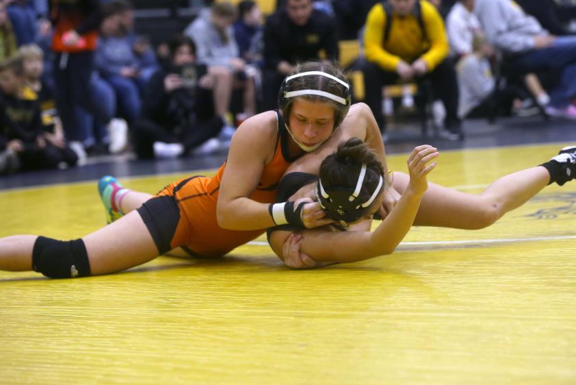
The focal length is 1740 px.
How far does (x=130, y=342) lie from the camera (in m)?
4.57

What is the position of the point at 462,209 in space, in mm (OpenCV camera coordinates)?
(659, 63, 6562)

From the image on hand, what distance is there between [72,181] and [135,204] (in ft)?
19.4

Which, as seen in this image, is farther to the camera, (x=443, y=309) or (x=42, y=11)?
(x=42, y=11)

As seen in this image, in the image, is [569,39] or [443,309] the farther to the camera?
[569,39]

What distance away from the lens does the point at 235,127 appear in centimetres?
2029

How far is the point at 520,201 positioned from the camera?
22.3ft

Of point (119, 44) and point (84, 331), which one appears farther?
point (119, 44)

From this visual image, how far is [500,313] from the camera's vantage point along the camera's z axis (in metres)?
4.53

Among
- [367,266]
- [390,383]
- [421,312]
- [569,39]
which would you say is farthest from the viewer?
[569,39]

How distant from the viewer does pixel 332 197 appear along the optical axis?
573 cm

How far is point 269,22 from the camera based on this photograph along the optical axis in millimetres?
16706

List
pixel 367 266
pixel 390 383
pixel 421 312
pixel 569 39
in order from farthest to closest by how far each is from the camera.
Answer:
1. pixel 569 39
2. pixel 367 266
3. pixel 421 312
4. pixel 390 383

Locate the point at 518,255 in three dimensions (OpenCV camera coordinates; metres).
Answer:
(0.80, 0.22, 5.99)

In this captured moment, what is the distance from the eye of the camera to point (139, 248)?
6606 mm

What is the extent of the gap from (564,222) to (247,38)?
1411cm

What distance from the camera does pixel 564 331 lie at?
4.14 m

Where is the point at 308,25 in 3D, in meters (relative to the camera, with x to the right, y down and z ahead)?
(0.20, -1.59, 16.56)

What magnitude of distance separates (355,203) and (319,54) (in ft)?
37.4

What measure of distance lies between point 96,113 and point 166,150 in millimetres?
979

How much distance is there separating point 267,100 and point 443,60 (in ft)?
5.97

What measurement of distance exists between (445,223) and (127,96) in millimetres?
13123

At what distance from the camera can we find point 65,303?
18.6ft
